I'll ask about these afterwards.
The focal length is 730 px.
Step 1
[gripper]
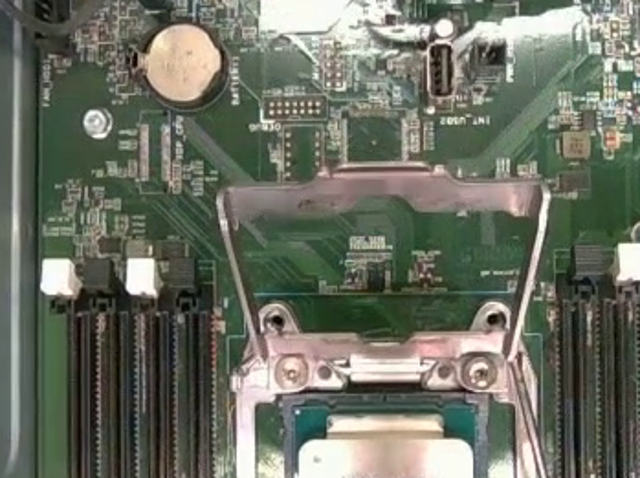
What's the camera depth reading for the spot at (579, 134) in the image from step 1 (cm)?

18.0 centimeters

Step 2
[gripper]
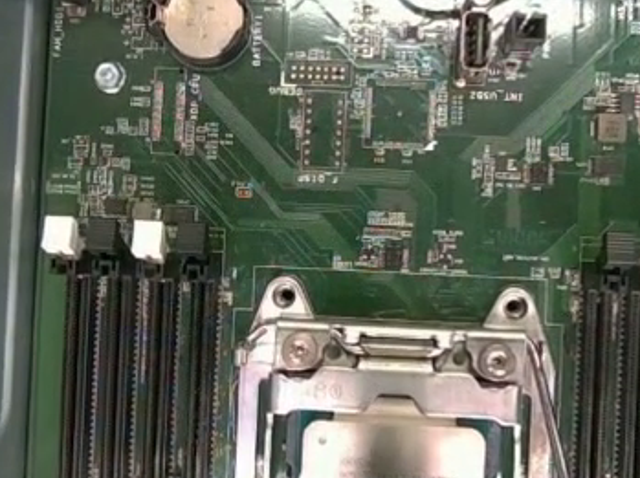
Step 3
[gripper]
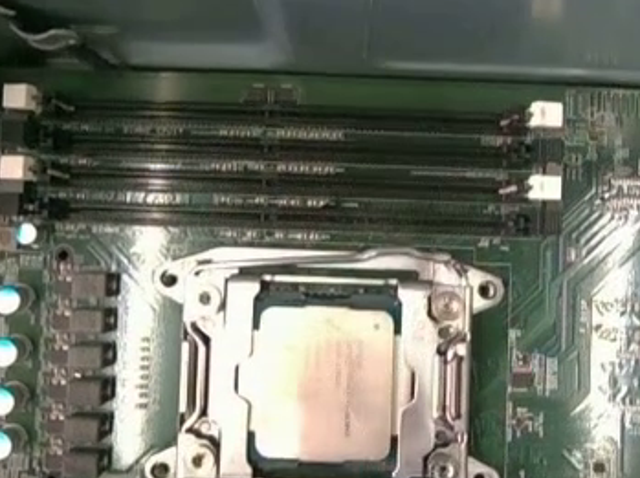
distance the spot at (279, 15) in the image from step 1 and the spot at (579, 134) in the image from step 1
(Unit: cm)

8.2 centimeters

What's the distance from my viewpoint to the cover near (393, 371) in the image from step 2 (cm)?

16.9 centimeters

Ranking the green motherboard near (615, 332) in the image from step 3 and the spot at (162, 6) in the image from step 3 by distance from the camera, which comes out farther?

the green motherboard near (615, 332) in the image from step 3

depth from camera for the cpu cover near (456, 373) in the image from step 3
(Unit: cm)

20.6 centimeters

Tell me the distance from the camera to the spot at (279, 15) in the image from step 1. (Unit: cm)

18.9 centimeters

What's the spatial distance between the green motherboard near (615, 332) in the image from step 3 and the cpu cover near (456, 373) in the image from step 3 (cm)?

5.0 centimeters

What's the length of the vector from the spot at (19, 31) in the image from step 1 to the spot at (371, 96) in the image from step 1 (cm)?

9.1 centimeters

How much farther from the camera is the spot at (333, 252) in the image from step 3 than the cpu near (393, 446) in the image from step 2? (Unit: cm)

4.6 centimeters

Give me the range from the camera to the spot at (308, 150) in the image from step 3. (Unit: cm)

21.5 centimeters

